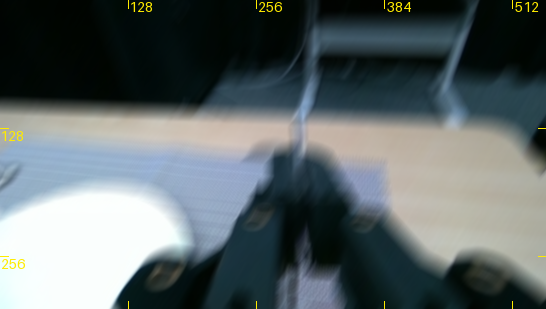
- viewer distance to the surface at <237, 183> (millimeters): 265
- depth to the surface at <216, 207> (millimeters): 243
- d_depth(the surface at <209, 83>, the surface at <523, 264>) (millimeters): 1541
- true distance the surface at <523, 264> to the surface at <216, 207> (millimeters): 225
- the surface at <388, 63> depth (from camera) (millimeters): 1810
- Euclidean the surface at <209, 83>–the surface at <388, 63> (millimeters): 1154
